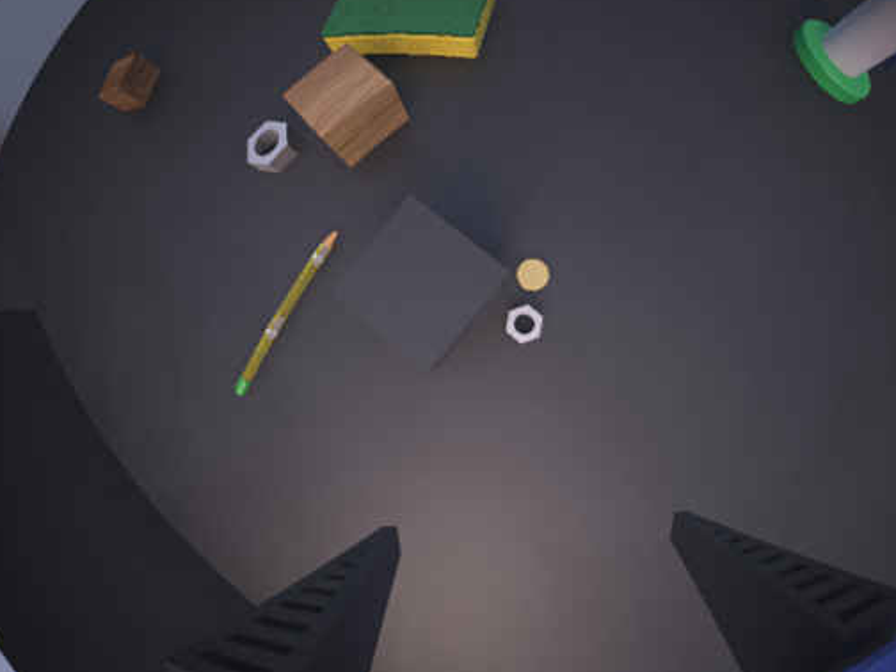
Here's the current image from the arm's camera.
The gap from the gripper tips to the coin is around 7 inches.
For a straight-on approach to the block at pixel 347,104, shift the end effector 4 inches left and 7 inches up.
The gripper is lined up with the sponge at pixel 413,11 once it moves 3 inches left and 10 inches up.
Lining up the fingers on the pencil means moving them 6 inches left and 2 inches up.
The camera is separated from the block at pixel 347,104 by 7 inches.
Measured along the approach axis, the fingertips are short of the sponge at pixel 413,11 by 5 inches.
